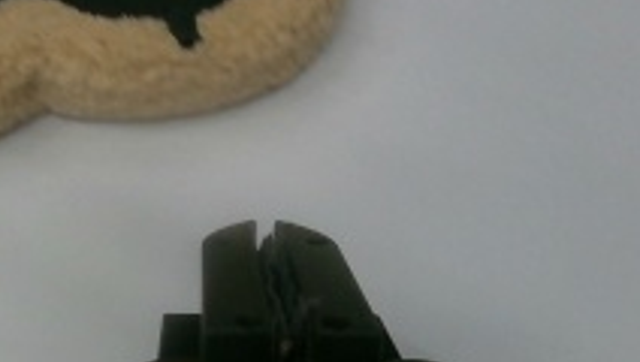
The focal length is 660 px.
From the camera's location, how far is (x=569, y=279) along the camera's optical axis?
18.6cm

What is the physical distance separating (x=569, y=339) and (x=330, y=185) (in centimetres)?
7.3

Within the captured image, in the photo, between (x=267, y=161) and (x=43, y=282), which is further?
(x=267, y=161)

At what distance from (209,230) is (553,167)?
4.04 inches

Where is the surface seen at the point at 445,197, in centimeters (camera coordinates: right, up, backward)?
(3.4, -0.5, -19.6)

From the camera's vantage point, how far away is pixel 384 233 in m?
0.19

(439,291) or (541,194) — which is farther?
(541,194)

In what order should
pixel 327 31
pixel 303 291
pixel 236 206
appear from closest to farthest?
pixel 303 291, pixel 236 206, pixel 327 31

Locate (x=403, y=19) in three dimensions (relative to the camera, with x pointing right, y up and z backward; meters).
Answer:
(0.027, 0.054, -0.240)

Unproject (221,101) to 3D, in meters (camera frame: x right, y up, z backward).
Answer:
(-0.030, 0.024, -0.198)

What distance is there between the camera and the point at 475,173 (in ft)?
0.67

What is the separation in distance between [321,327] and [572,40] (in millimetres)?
194

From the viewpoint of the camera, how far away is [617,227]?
198 millimetres

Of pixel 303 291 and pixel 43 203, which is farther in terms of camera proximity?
pixel 43 203

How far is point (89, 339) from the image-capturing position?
0.15 meters

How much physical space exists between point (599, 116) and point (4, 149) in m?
0.18

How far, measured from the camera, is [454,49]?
0.767 feet

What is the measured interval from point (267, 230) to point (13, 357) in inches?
2.95

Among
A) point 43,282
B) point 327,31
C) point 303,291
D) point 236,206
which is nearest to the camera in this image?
point 303,291

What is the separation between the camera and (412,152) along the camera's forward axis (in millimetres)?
205

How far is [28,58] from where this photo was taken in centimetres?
17.6

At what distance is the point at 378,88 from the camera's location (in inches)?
8.63

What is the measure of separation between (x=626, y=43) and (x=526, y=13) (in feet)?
0.11
